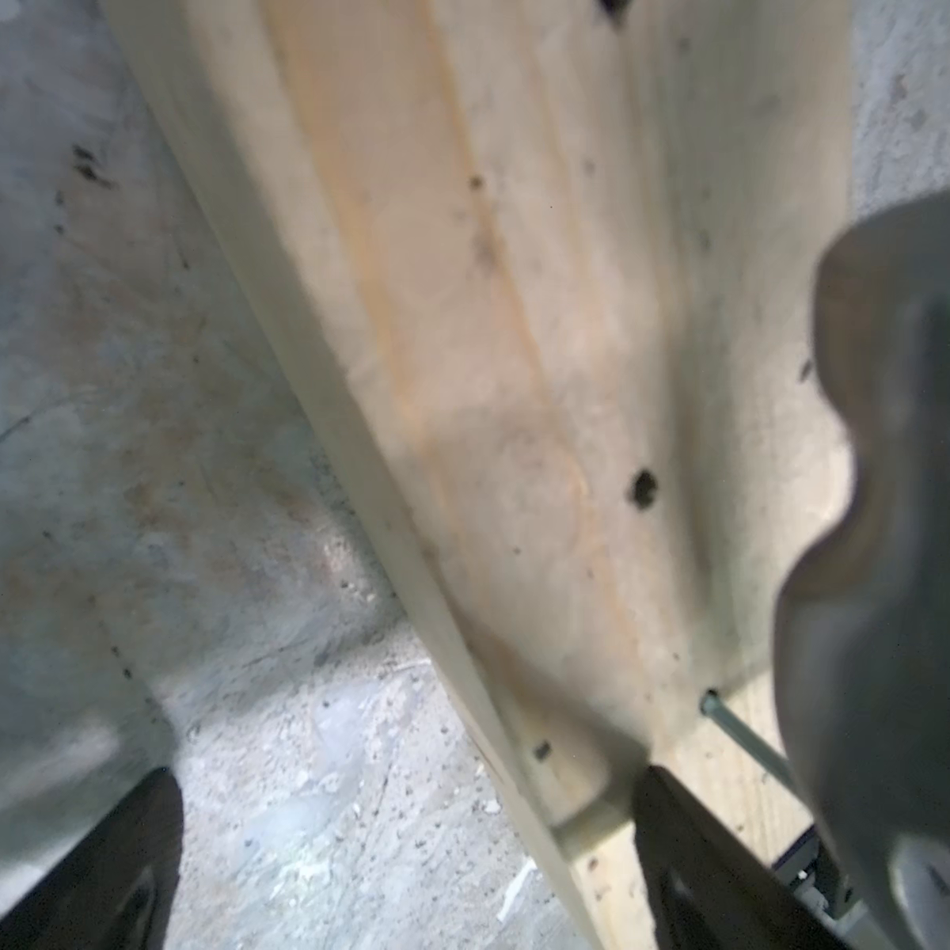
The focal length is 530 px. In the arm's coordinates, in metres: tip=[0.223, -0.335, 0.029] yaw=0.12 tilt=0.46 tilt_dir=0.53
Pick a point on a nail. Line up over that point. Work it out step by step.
Nail: pixel (738, 735)
Where the gripper would land: (362, 707)
Gap right in the picture ≈ 0.056 m
Gap up in the picture ≈ 0.007 m (measured parallel to the ground, though from here the point appears below the landing spot)
Picture right, in the arm's axes = (cos(yaw), sin(yaw)) = (cos(0.12), sin(0.12)) = (0.993, 0.120)
Picture up, in the arm's axes = (-sin(yaw), cos(yaw)) = (-0.120, 0.993)
Move = gap right × picture right + gap up × picture up = 0.056 × (0.993, 0.120) + 0.007 × (-0.120, 0.993) = (0.055, 0.014) m
New position = tip + move = (0.223, -0.335) + (0.055, 0.014) = (0.278, -0.321) m
Length of the move = √(0.055² + 0.014²) = 0.057 m
Lined up before moving (within 0.02 m)? 0.057 ≥ 0.02, so no
